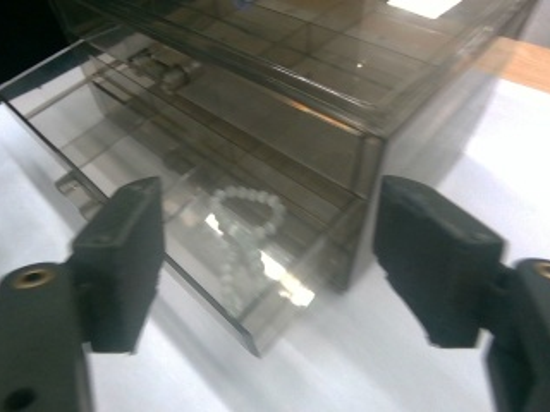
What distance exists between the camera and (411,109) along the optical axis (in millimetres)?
125

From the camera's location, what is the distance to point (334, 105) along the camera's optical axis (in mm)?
125

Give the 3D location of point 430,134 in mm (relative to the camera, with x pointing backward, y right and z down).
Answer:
(-157, 63, -29)

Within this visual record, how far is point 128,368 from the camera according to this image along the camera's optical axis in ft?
0.573

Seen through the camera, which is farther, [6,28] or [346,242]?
[6,28]

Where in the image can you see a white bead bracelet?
(246, 232)

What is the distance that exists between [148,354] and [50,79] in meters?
0.195

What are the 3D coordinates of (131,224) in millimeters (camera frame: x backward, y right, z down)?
(-76, -30, 4)

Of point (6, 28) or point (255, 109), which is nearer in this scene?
point (255, 109)

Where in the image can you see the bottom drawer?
(164, 213)

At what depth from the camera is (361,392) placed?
6.64 inches

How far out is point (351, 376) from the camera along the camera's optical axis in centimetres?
17.3

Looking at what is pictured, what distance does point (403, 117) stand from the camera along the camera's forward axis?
4.80 inches

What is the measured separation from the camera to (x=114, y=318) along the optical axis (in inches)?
2.82

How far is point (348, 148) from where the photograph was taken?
13.0cm

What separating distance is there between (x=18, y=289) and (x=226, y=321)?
0.254 feet

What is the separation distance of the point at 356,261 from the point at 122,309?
0.403ft

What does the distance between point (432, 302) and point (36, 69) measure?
0.883 ft

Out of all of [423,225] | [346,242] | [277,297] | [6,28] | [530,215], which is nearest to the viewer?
[423,225]
